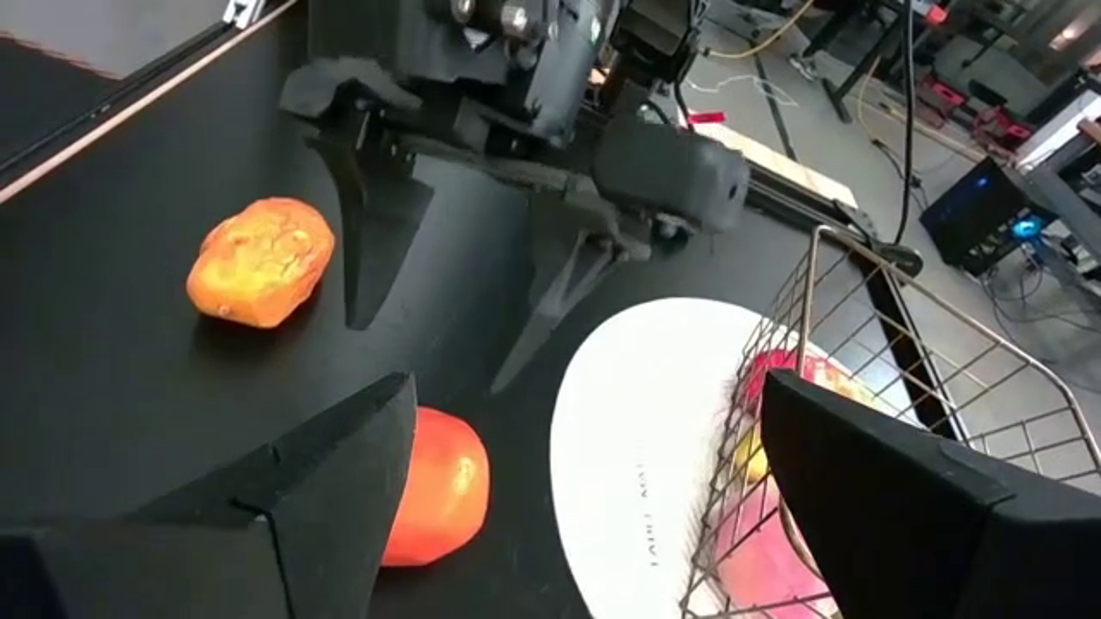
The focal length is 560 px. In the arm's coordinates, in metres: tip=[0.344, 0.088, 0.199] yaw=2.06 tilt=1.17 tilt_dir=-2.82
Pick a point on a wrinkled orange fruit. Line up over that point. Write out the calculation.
Wrinkled orange fruit: pixel (258, 258)
Going straight down, the gripper lands: below the picture
Error right in the picture ≈ -0.115 m
Error up in the picture ≈ 0.157 m
Picture right, in the arm's axes = (cos(yaw), sin(yaw)) = (cos(2.06), sin(2.06)) = (-0.470, 0.883)
Picture up, in the arm's axes = (-sin(yaw), cos(yaw)) = (-0.883, -0.470)
Move = error right · picture right + error up · picture up = -0.115 · (-0.470, 0.883) + 0.157 · (-0.883, -0.470) = (-0.085, -0.175) m
Goal = tip + move = (0.344, 0.088) + (-0.085, -0.175) = (0.259, -0.087) m
Distance to move = √((-0.085)² + (-0.175)²) = 0.195 m
Already lined up (within 0.02 m)? 0.195 ≥ 0.02, so no
